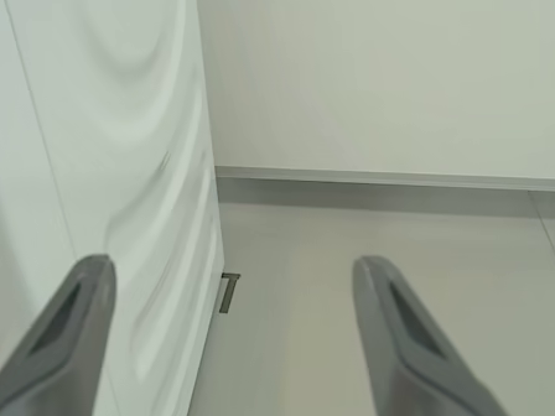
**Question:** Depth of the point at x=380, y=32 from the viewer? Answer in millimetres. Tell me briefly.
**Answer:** Measured from the camera, the point at x=380, y=32 is 819 millimetres away.

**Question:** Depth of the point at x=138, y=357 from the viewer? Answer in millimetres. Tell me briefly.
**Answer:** Measured from the camera, the point at x=138, y=357 is 468 millimetres away.

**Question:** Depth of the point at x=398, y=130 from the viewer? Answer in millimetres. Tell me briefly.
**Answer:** Measured from the camera, the point at x=398, y=130 is 884 millimetres away.

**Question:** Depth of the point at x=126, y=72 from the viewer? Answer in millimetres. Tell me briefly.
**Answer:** Measured from the camera, the point at x=126, y=72 is 444 millimetres away.

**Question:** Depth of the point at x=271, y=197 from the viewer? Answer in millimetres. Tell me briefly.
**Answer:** Measured from the camera, the point at x=271, y=197 is 1057 millimetres away.

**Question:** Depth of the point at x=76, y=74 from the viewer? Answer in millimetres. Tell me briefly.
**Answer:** Measured from the camera, the point at x=76, y=74 is 354 millimetres away.

